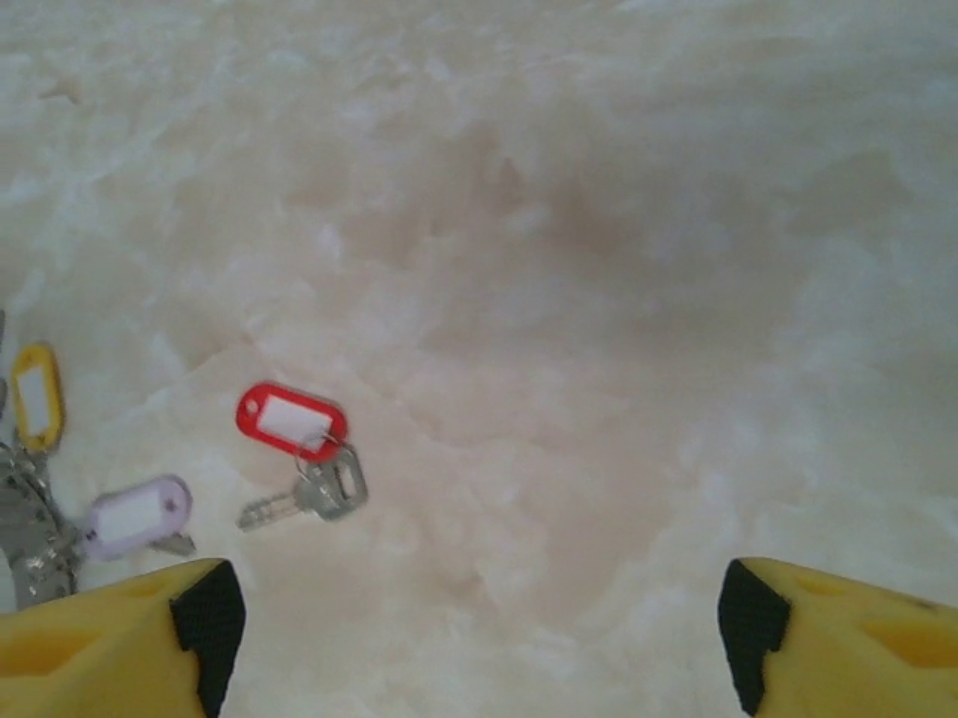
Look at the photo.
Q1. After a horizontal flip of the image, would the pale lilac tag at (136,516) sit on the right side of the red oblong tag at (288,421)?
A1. yes

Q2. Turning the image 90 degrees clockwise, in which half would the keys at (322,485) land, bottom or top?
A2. top

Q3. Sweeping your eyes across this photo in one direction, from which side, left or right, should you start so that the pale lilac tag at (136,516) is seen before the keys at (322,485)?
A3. left

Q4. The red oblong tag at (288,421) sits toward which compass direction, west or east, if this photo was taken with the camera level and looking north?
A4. west

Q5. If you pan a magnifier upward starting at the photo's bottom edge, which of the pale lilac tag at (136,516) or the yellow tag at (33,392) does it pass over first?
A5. the pale lilac tag

